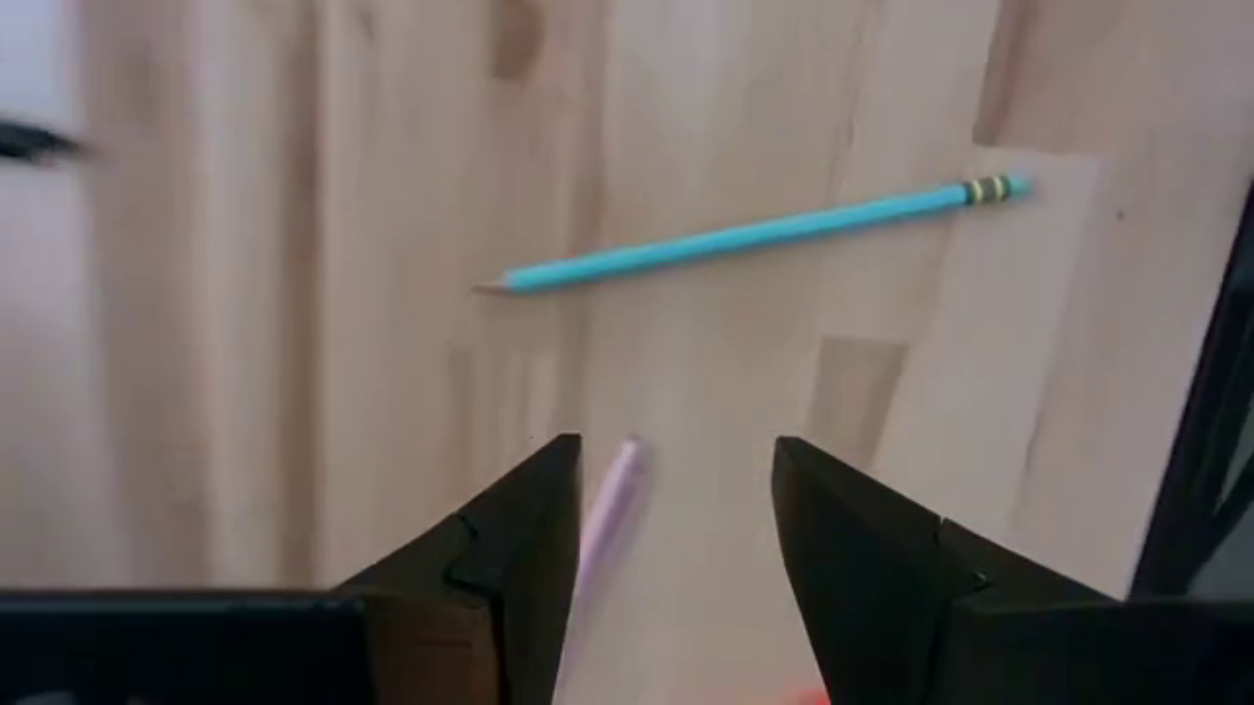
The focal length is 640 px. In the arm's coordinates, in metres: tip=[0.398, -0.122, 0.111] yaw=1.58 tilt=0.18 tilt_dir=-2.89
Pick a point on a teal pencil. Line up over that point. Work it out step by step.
Teal pencil: at (612, 263)
Spot straight below the gripper: (676, 353)
Offset right in the picture ≈ -0.022 m
Offset up in the picture ≈ 0.032 m
Picture right, in the arm's axes = (cos(yaw), sin(yaw)) = (cos(1.58), sin(1.58)) = (-0.009, 1.000)
Picture up, in the arm's axes = (-sin(yaw), cos(yaw)) = (-1.000, -0.009)
Move = offset right × picture right + offset up × picture up = -0.022 × (-0.009, 1.000) + 0.032 × (-1.000, -0.009) = (-0.032, -0.022) m
Target = tip + move = (0.398, -0.122) + (-0.032, -0.022) = (0.366, -0.144) m
Length of the move = √((-0.032)² + (-0.022)²) = 0.039 m
Lined up already (within 0.02 m)? 0.039 ≥ 0.02, so no
